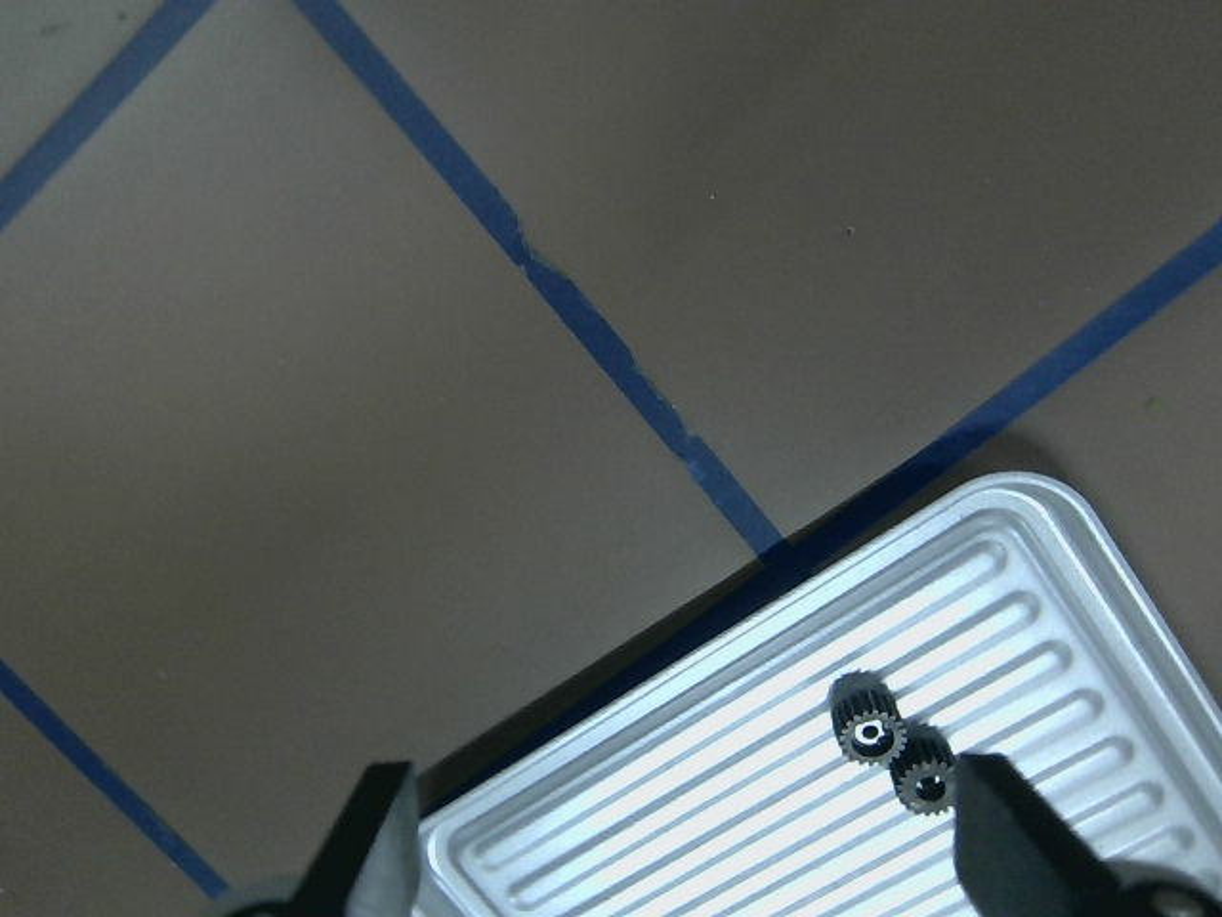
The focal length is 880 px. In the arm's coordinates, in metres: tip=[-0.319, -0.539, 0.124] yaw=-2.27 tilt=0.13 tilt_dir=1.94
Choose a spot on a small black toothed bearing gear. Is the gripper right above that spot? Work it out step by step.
Small black toothed bearing gear: at (867, 725)
Where the gripper would land: (678, 565)
Error right in the image ≈ 0.060 m
Error up in the image ≈ -0.051 m
Image right, in the arm's axes = (cos(yaw), sin(yaw)) = (cos(-2.27), sin(-2.27)) = (-0.644, -0.765)
Image up, in the arm's axes = (-sin(yaw), cos(yaw)) = (0.765, -0.644)
Move = error right × image right + error up × image up = 0.060 × (-0.644, -0.765) + (-0.051) × (0.765, -0.644) = (-0.078, -0.013) m
Goal = tip + move = (-0.319, -0.539) + (-0.078, -0.013) = (-0.397, -0.552) m
Distance to move = √((-0.078)² + (-0.013)²) = 0.079 m
Lined up (within 0.02 m)? 0.079 ≥ 0.02, so no
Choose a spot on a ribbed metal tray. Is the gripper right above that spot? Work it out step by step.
Ribbed metal tray: at (707, 797)
Where the gripper would land: (678, 565)
Error right in the image ≈ 0.009 m
Error up in the image ≈ -0.082 m
Image right, in the arm's axes = (cos(yaw), sin(yaw)) = (cos(-2.27), sin(-2.27)) = (-0.644, -0.765)
Image up, in the arm's axes = (-sin(yaw), cos(yaw)) = (0.765, -0.644)
Move = error right × image right + error up × image up = 0.009 × (-0.644, -0.765) + (-0.082) × (0.765, -0.644) = (-0.069, 0.046) m
Goal = tip + move = (-0.319, -0.539) + (-0.069, 0.046) = (-0.388, -0.493) m
Distance to move = √((-0.069)² + 0.046²) = 0.083 m
Lined up (within 0.02 m)? 0.083 ≥ 0.02, so no
